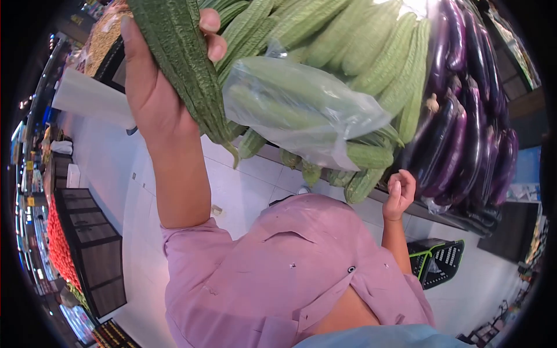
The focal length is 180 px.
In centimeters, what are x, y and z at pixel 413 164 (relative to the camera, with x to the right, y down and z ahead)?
(32.0, -2.8, 35.2)

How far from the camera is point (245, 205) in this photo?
1.40 metres

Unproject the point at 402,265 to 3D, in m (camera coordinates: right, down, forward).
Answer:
(0.297, 0.221, 0.328)

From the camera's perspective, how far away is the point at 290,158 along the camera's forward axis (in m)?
0.39

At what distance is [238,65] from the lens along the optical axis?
0.26m

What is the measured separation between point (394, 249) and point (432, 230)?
1.36 m

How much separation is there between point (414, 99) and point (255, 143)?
36.7 centimetres

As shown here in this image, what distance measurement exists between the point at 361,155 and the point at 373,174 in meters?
0.11

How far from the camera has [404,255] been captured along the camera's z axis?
0.34 metres

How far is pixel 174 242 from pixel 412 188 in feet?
1.45

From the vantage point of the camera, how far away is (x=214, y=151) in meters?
1.35

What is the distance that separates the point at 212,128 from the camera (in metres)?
0.13

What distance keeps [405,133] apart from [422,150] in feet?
0.30

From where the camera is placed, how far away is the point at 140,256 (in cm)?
148.0

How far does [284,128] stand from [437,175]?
0.38 metres

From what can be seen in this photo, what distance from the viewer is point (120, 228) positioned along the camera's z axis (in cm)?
148.5

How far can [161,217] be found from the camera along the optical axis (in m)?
0.23

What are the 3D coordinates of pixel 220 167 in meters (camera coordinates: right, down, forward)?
(-0.497, -0.071, 1.372)
